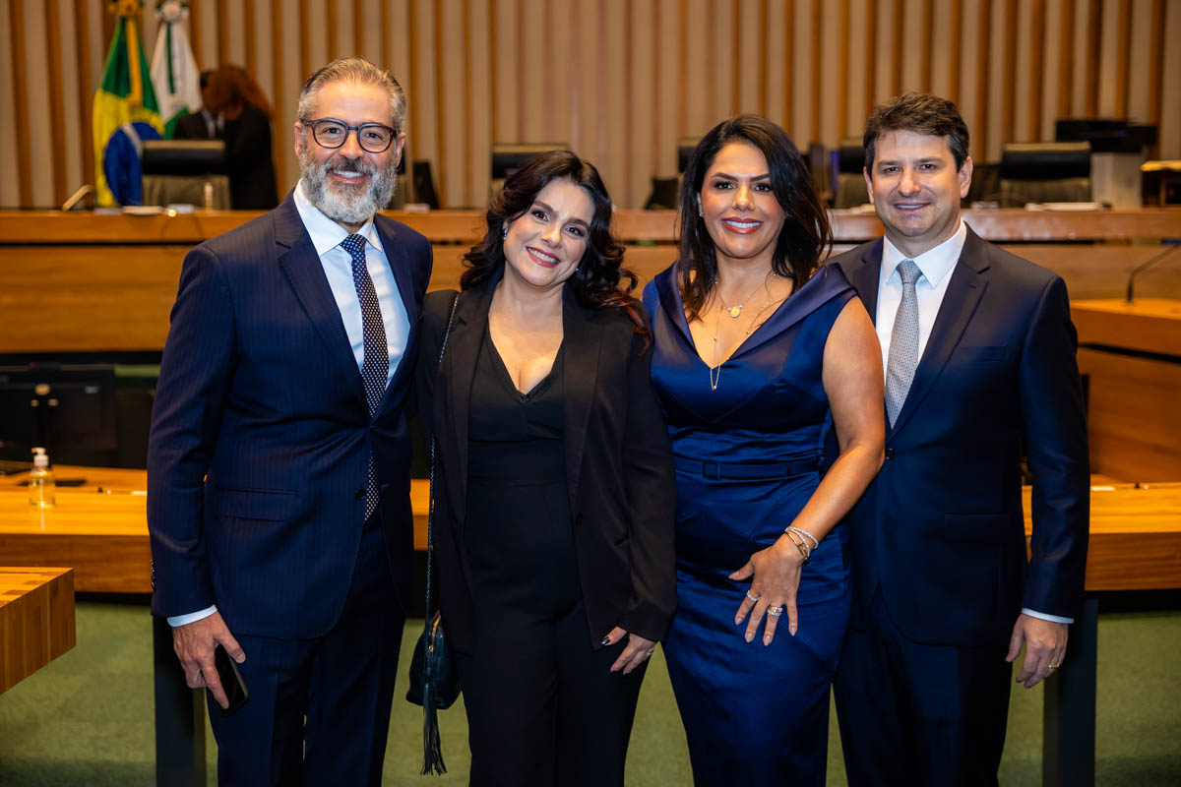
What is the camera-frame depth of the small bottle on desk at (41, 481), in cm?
277.3
